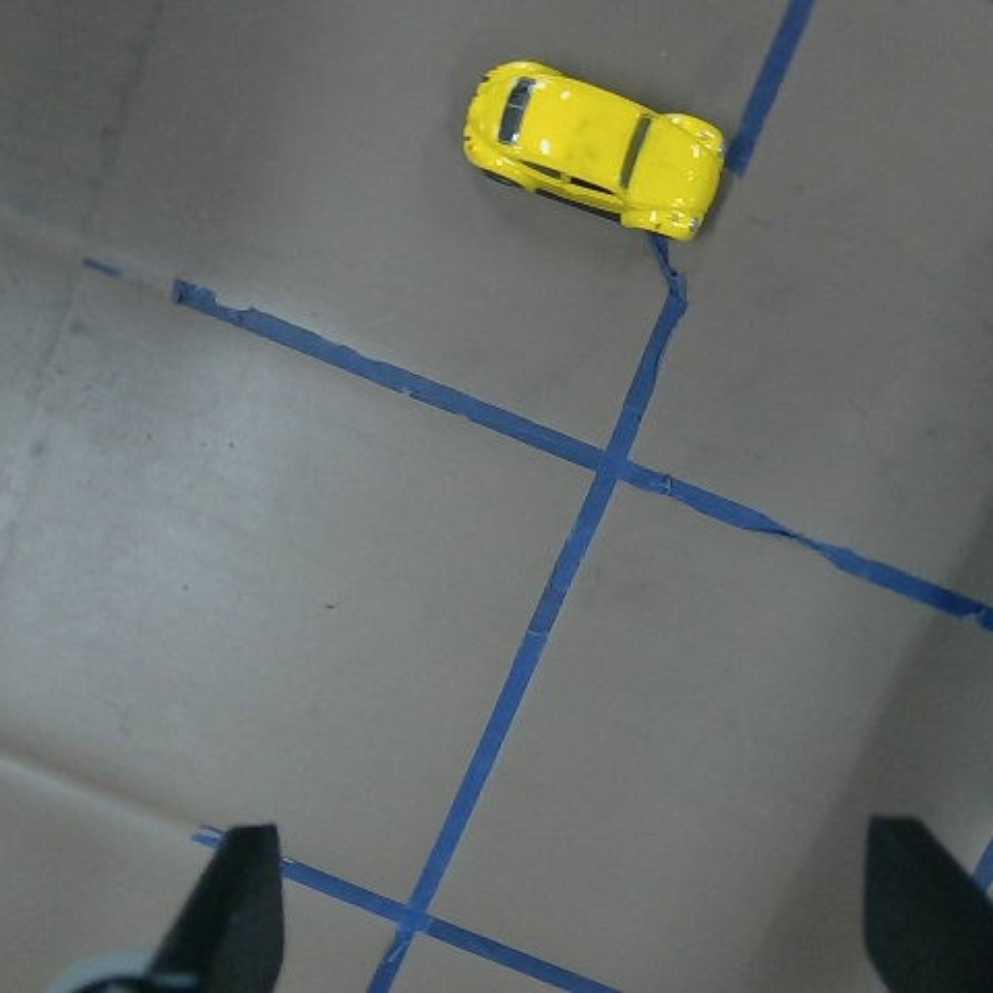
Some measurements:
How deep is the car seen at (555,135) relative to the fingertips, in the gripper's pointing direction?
23.2 cm
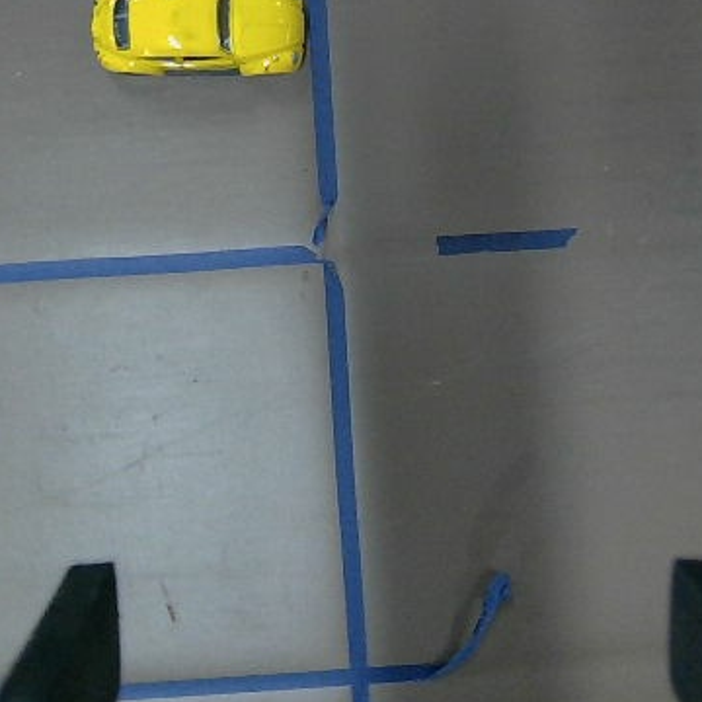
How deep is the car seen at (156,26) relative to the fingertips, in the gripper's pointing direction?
28.8 cm
